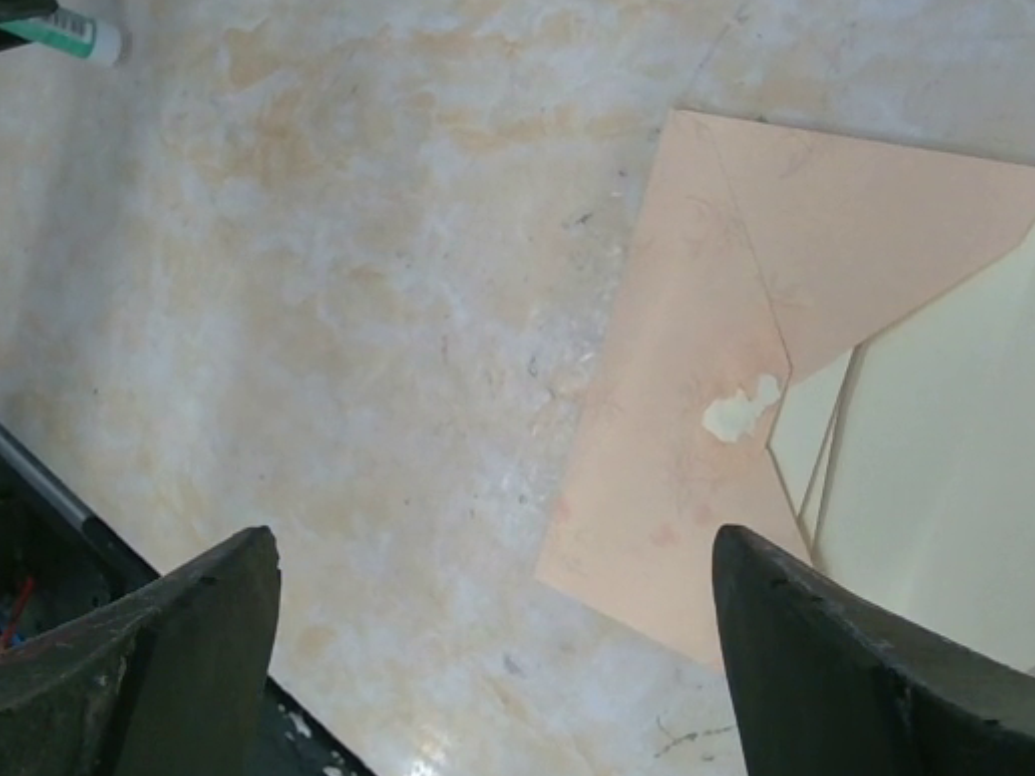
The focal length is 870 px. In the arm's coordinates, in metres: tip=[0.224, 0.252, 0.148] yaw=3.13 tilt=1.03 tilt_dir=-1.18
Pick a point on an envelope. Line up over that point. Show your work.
Envelope: at (863, 396)
Going straight down, the gripper lands at: (744, 508)
Error right in the image ≈ 0.035 m
Error up in the image ≈ 0.032 m
Image right, in the arm's axes = (cos(yaw), sin(yaw)) = (cos(3.13), sin(3.13)) = (-1.000, 0.012)
Image up, in the arm's axes = (-sin(yaw), cos(yaw)) = (-0.012, -1.000)
Move = error right × image right + error up × image up = 0.035 × (-1.000, 0.012) + 0.032 × (-0.012, -1.000) = (-0.035, -0.032) m
New position = tip + move = (0.224, 0.252) + (-0.035, -0.032) = (0.189, 0.220) m
Length of the move = √((-0.035)² + (-0.032)²) = 0.047 m
Lined up already (within 0.02 m)? 0.047 ≥ 0.02, so no
